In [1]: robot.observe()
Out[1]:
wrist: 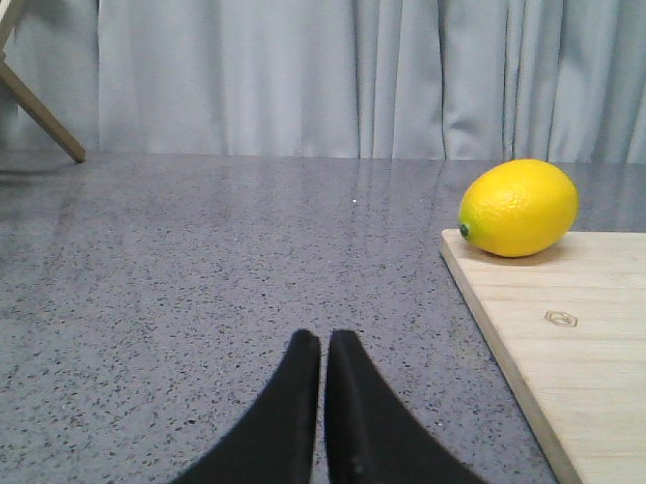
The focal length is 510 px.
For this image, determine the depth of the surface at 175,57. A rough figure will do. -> 676 mm
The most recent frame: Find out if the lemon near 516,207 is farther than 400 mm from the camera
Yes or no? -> no
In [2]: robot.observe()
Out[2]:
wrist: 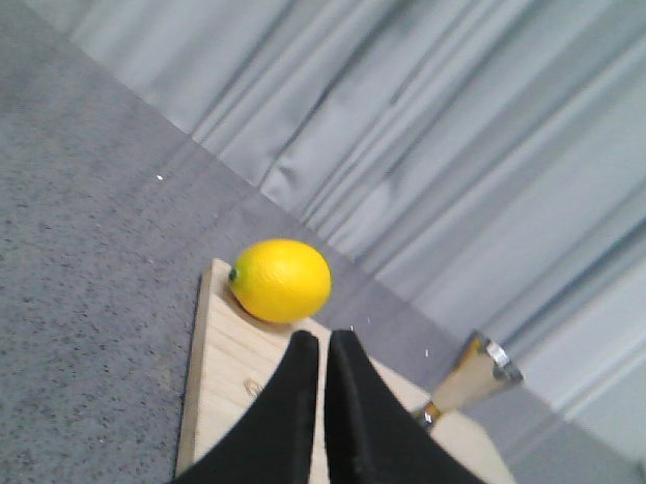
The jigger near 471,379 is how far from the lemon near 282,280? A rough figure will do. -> 148 mm
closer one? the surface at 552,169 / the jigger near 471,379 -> the jigger near 471,379
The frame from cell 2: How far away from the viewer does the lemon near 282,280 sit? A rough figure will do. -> 376 mm
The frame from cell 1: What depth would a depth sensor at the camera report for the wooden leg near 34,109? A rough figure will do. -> 567 mm
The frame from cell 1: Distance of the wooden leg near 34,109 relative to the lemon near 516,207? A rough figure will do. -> 518 mm
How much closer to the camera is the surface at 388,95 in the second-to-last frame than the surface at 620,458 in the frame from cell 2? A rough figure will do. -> 431 mm
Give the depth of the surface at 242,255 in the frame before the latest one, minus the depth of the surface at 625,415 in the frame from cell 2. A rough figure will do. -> -703 mm
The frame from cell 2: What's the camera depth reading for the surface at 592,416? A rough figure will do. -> 1096 mm
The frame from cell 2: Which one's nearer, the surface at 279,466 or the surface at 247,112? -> the surface at 279,466
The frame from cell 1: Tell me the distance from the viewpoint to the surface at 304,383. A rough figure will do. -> 89 mm
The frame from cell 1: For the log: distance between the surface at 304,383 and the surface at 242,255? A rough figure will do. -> 325 mm
